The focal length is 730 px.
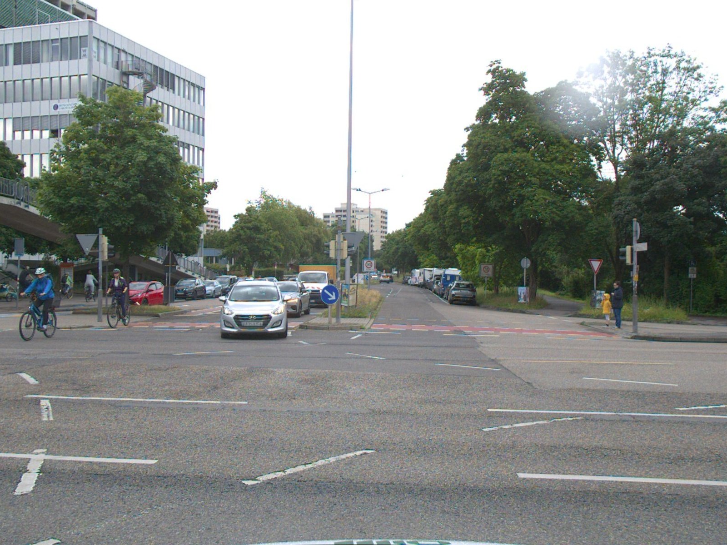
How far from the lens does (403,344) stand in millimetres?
17546

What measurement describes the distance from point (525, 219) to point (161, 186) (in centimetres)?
2172

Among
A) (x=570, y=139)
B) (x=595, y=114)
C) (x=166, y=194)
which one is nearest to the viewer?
(x=166, y=194)

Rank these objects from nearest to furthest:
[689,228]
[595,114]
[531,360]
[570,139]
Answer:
[531,360]
[689,228]
[595,114]
[570,139]

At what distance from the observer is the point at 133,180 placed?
28723mm

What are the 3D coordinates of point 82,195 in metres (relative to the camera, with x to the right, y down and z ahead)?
(-11.34, -2.93, 29.36)

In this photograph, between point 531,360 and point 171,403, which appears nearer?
point 171,403

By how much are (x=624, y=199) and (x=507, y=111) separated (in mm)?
9205

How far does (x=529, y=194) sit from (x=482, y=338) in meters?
24.2

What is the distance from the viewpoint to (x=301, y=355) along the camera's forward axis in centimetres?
1450

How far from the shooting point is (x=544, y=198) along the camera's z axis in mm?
42035

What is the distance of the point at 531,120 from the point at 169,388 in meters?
38.7

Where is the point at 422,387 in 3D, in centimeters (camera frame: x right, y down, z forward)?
(80, 150, 1005)

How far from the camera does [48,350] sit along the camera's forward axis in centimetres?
1493

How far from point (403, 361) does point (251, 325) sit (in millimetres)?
6797

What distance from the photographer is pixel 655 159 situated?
1563 inches

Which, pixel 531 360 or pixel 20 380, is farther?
pixel 531 360

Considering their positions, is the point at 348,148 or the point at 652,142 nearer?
the point at 348,148

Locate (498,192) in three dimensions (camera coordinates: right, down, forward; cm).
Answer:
(800, -451, 4351)

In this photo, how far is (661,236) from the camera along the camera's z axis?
125ft

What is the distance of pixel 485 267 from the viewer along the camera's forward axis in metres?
54.8

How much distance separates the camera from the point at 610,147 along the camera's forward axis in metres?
46.3

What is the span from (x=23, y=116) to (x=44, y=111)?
2633 millimetres
